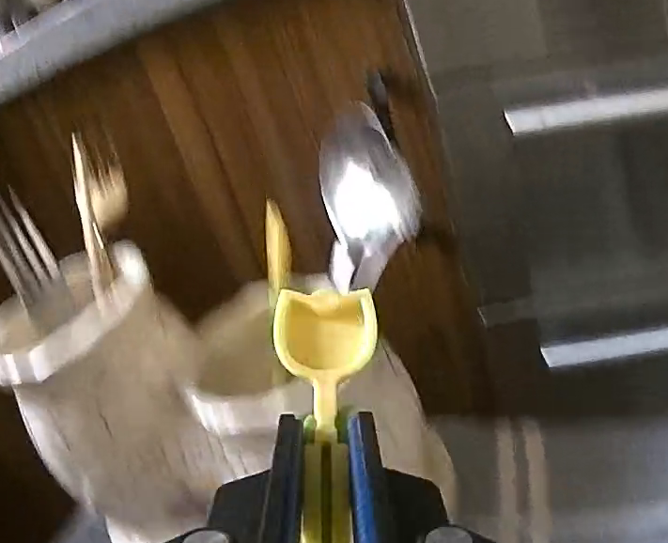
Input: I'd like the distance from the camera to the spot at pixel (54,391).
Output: 200 mm.
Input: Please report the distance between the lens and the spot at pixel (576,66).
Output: 394 mm.
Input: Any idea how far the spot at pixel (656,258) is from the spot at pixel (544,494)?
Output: 304 mm.
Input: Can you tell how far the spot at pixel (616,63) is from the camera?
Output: 385 mm.
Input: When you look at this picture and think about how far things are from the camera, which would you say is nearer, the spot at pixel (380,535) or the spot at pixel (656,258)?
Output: The spot at pixel (380,535).
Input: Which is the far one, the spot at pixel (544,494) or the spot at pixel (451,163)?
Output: The spot at pixel (451,163).
